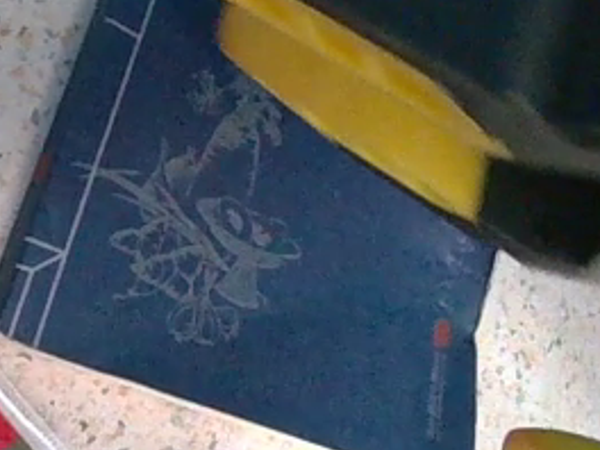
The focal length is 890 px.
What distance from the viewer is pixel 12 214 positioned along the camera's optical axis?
0.173 meters

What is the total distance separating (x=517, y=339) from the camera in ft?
0.961

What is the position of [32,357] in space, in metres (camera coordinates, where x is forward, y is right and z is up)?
(0.175, -0.054, -0.027)

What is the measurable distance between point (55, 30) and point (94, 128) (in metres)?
0.024

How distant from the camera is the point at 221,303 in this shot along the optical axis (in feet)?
0.649

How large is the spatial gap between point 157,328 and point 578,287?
0.598 feet

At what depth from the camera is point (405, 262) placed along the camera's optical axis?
0.773 ft

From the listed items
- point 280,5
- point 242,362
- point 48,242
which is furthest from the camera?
point 242,362

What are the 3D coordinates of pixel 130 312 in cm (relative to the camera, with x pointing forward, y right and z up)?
(18.2, -3.5, -1.8)

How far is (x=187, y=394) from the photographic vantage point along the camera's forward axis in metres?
0.192

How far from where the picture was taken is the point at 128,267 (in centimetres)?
18.1

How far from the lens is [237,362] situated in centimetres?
20.0

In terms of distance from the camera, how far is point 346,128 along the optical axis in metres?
0.177

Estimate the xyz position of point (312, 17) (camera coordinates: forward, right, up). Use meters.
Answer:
(0.106, 0.001, 0.025)

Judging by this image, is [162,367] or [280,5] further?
[162,367]

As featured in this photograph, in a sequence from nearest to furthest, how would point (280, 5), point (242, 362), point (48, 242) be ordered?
point (280, 5) → point (48, 242) → point (242, 362)

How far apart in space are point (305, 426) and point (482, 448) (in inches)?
3.41

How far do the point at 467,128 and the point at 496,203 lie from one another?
61mm

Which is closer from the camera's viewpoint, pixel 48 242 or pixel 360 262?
pixel 48 242

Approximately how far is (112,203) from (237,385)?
2.01 inches

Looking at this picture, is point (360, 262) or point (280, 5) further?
point (360, 262)

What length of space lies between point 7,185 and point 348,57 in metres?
0.087

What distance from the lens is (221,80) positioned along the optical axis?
0.198 meters
